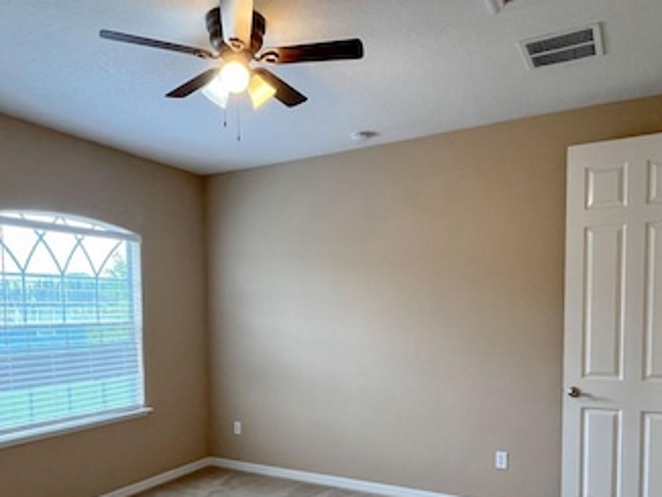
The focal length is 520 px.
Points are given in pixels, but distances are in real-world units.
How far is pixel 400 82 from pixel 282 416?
2838mm

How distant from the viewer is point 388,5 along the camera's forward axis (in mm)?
2405

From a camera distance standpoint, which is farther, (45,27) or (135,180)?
(135,180)

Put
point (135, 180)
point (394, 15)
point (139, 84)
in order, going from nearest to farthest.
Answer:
1. point (394, 15)
2. point (139, 84)
3. point (135, 180)

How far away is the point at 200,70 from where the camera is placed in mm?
2949

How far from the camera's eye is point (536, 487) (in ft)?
11.0

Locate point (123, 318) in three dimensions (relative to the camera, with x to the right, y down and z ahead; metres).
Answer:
(-1.68, 0.60, 4.17)

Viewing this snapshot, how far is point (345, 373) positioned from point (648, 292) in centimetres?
221

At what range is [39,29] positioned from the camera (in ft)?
8.30

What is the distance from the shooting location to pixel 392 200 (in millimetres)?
4155

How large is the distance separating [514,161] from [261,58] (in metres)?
2.12

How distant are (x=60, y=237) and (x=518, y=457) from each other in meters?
3.59

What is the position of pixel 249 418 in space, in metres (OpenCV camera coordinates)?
(-0.75, 1.58, 4.59)

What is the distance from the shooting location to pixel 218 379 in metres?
4.79

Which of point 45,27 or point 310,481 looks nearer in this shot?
point 45,27

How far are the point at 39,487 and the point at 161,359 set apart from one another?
4.55 feet

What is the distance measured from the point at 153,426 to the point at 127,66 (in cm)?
281

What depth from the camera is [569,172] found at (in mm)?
3436

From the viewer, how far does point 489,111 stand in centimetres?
361

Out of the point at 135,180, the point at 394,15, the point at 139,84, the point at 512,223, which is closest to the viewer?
the point at 394,15

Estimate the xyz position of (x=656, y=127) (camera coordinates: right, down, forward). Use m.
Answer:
(1.95, -0.68, 3.36)

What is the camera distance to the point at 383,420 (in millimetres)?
3984
